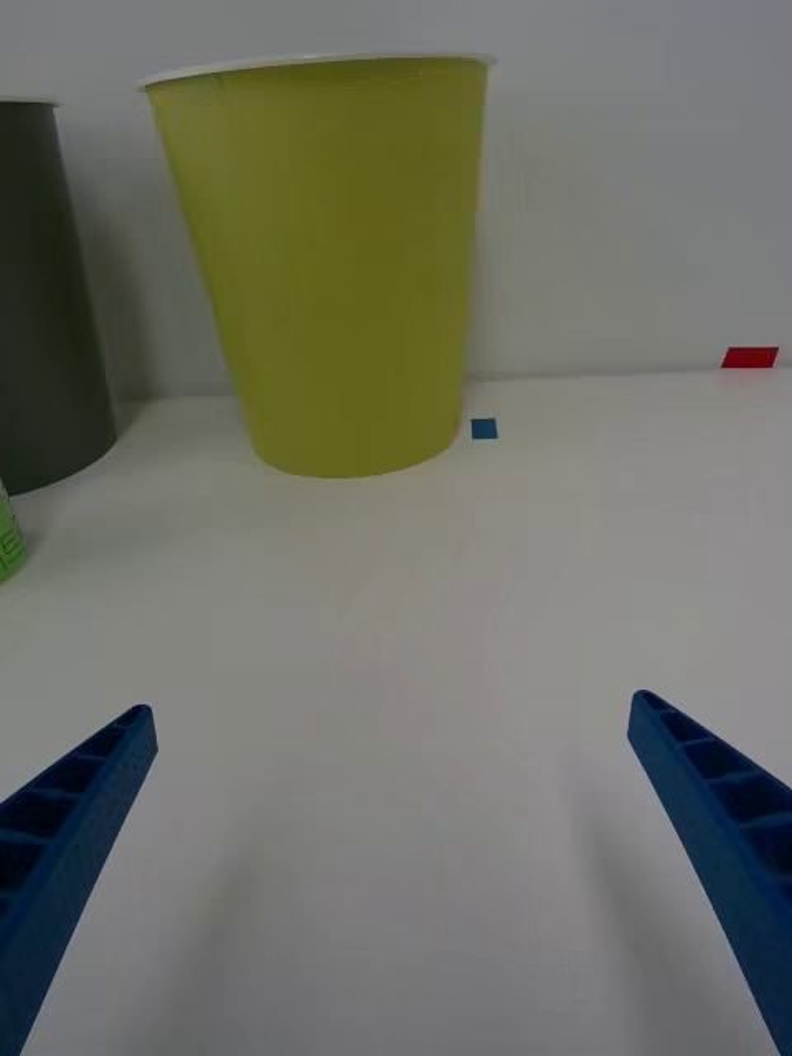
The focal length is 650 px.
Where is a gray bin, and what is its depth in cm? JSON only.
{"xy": [47, 299], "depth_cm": 41.3}
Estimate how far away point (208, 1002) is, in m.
0.176
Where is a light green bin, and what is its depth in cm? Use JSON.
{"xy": [330, 266], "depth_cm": 35.8}
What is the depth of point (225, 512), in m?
0.405
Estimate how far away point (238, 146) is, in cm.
32.6
